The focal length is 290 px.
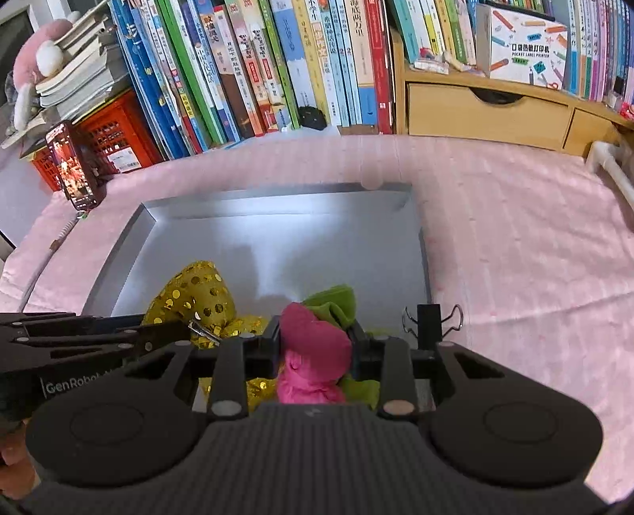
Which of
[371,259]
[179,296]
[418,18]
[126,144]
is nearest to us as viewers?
[179,296]

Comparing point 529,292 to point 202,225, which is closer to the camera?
point 529,292

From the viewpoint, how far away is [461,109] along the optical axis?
296 mm

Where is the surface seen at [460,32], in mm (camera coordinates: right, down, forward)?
(193, -288, 270)

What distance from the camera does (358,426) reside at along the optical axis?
0.051m

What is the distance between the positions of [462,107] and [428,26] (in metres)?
0.122

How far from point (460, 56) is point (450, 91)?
0.084 m

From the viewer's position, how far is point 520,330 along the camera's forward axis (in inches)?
7.07

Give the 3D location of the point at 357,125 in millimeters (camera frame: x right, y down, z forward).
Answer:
(63, -181, 395)

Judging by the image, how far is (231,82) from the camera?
35.3 centimetres

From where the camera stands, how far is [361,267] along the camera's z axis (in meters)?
0.237

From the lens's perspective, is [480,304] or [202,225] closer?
[480,304]

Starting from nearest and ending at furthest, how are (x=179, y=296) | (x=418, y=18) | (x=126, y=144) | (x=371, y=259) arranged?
(x=179, y=296) → (x=371, y=259) → (x=418, y=18) → (x=126, y=144)

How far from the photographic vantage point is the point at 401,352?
83mm

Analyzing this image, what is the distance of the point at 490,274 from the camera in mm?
213

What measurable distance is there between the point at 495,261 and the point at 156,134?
482 mm

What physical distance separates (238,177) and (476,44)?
36.5 centimetres

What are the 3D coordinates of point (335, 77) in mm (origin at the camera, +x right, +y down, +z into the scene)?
(29, -233, 345)

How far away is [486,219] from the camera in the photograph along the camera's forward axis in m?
0.247

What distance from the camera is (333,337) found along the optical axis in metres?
0.108

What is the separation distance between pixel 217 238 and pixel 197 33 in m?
0.281

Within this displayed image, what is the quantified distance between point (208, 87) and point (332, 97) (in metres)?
0.179

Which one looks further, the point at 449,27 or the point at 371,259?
the point at 449,27
